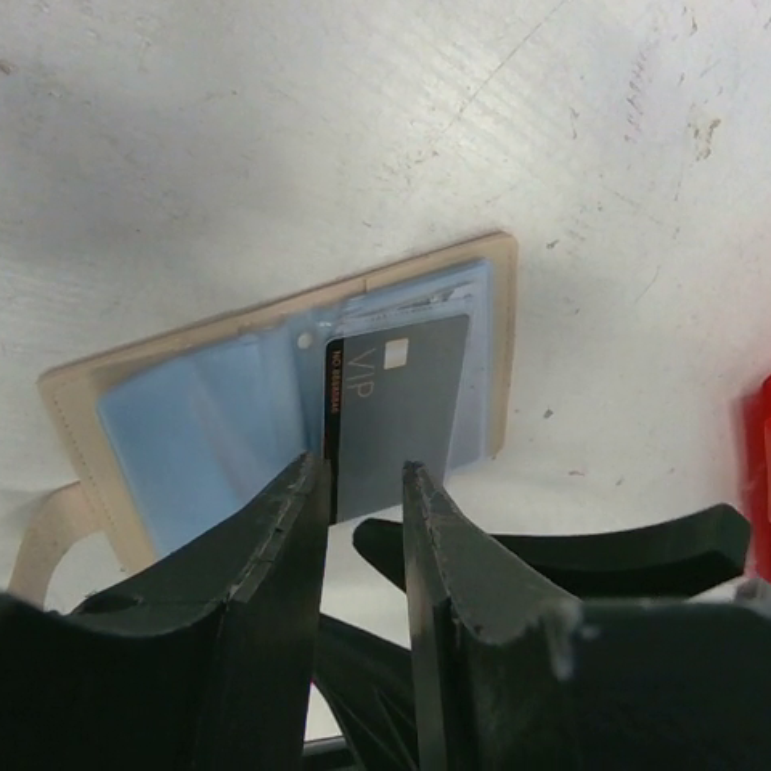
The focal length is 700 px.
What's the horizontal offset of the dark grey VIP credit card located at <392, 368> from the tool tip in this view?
About 0.6 cm to the right, I think.

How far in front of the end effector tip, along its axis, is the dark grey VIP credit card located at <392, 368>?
7.8 cm forward.

